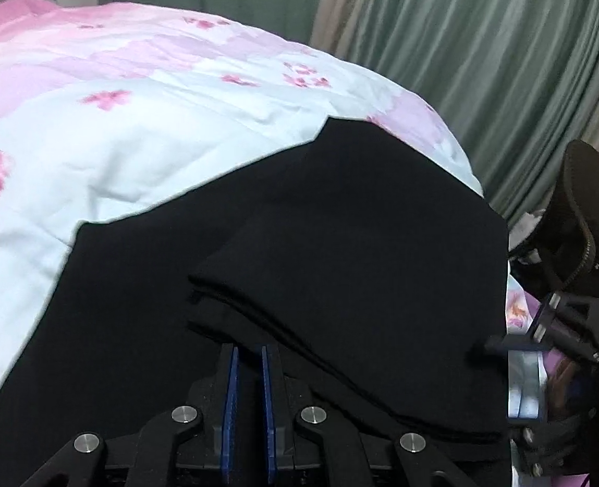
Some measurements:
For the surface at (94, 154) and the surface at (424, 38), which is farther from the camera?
The surface at (424, 38)
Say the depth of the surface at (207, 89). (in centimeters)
About 37.8 cm
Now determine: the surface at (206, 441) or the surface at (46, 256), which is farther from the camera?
The surface at (46, 256)
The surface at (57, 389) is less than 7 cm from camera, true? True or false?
False
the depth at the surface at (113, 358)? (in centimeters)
About 11.2 cm
